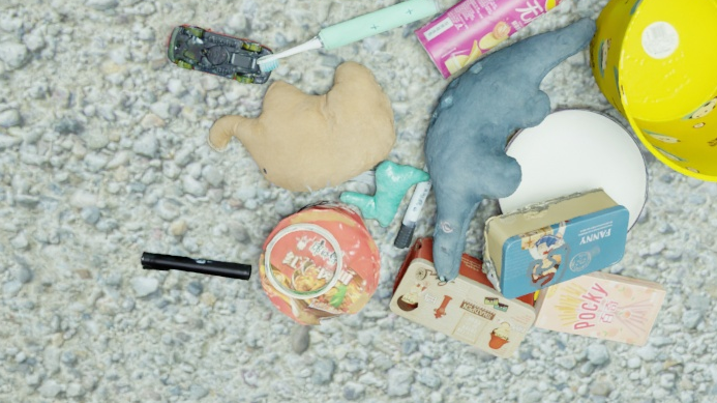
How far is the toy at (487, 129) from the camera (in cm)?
112.5
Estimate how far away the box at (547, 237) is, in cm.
111.1
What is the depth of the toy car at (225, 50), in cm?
111.3
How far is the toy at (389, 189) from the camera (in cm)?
116.0
